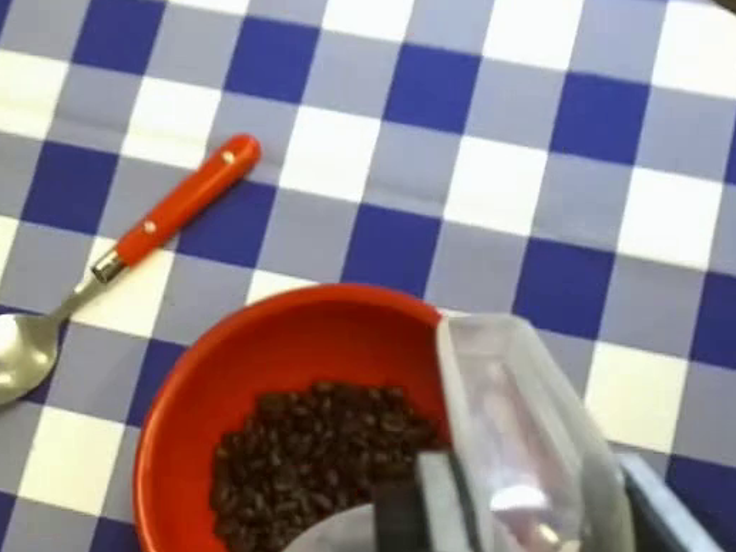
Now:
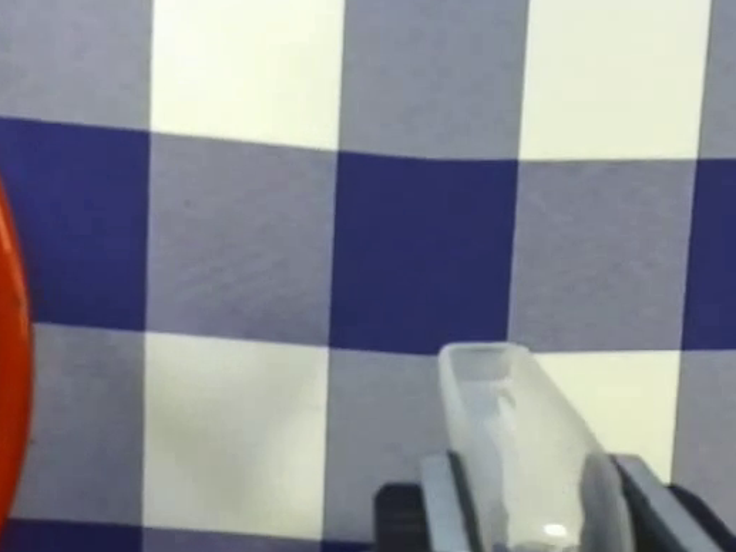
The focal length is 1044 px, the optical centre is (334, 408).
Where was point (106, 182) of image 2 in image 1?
hidden
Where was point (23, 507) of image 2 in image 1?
out of view
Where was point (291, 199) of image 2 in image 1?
hidden
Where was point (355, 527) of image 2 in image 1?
out of view
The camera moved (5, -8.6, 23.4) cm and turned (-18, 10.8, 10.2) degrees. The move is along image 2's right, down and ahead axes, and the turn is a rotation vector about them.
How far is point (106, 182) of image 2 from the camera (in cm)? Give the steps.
Same point in image 1: hidden, so can't triangulate
Depth: about 23.5 cm
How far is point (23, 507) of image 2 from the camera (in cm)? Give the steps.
Same point in image 1: out of view, so can't triangulate
Depth: about 24.2 cm
